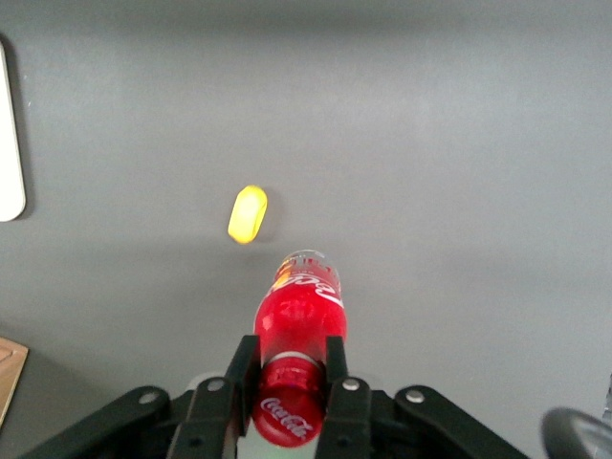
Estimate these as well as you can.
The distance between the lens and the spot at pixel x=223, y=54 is 497 millimeters.
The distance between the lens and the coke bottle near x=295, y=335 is 160 millimeters.
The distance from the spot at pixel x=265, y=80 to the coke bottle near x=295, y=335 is 430 millimeters.
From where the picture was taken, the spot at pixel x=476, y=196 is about 544 millimeters away.
